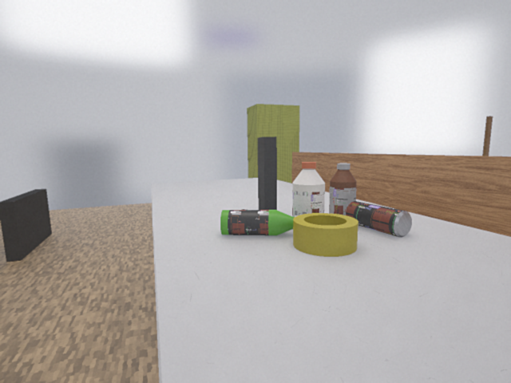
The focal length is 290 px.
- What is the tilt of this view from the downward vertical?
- 81 degrees.
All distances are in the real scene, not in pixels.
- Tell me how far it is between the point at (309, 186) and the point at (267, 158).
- 16 cm.
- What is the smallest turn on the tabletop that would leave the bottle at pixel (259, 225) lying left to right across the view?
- 5 degrees.
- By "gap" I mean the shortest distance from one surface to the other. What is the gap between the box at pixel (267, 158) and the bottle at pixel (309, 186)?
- 8 cm.
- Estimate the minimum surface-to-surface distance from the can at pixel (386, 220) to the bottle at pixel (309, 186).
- 6 cm.
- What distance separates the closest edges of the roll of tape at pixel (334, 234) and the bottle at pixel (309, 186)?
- 2 cm.
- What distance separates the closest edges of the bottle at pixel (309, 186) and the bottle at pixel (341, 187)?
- 6 cm.
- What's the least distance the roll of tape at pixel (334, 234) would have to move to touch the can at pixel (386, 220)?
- 8 cm.
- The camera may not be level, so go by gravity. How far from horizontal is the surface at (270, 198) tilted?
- 90 degrees.
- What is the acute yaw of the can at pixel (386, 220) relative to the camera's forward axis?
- 28 degrees.
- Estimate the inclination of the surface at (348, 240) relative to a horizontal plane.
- 90 degrees.
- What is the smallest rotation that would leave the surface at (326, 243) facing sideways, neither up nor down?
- 0 degrees.
